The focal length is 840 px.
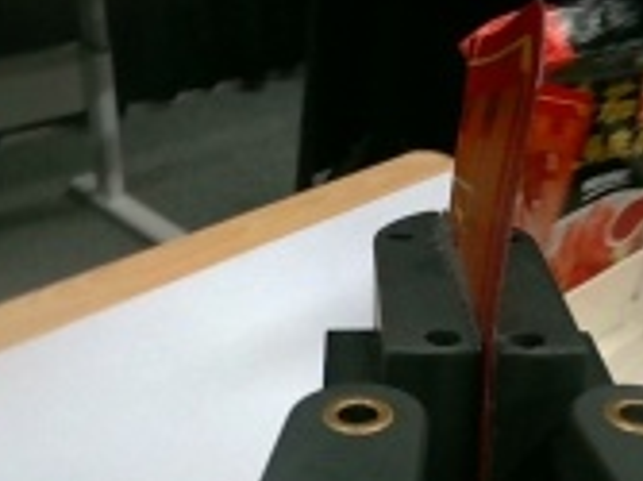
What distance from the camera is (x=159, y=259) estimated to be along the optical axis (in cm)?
62.8

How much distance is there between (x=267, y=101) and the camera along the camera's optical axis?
2.806 meters

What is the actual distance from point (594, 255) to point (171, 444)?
0.871 feet

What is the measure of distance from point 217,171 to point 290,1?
2.723 feet

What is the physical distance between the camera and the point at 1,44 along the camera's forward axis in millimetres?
2167

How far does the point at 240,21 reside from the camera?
2768 mm

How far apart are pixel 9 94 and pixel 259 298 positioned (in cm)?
146.6

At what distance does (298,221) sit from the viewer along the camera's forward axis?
2.263 feet

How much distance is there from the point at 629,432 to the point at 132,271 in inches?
22.20

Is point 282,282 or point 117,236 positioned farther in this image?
point 117,236

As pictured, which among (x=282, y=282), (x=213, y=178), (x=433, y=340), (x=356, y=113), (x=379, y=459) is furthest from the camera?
(x=213, y=178)

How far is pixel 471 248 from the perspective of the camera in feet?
0.345

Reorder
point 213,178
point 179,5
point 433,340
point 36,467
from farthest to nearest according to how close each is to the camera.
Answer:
1. point 179,5
2. point 213,178
3. point 36,467
4. point 433,340

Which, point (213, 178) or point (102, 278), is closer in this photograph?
point (102, 278)

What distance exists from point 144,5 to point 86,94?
674 millimetres

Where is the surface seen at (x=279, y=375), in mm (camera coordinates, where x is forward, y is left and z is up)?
(492, 24, -80)

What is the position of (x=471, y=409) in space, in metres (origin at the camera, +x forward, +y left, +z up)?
(0.087, -0.016, -0.018)

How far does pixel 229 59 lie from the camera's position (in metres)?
2.794

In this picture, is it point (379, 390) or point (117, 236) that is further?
point (117, 236)

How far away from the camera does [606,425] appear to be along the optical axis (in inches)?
2.85

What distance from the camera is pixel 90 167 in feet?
7.593

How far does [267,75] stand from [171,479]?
2596mm

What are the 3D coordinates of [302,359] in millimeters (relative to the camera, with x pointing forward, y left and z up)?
(505, 11, -73)
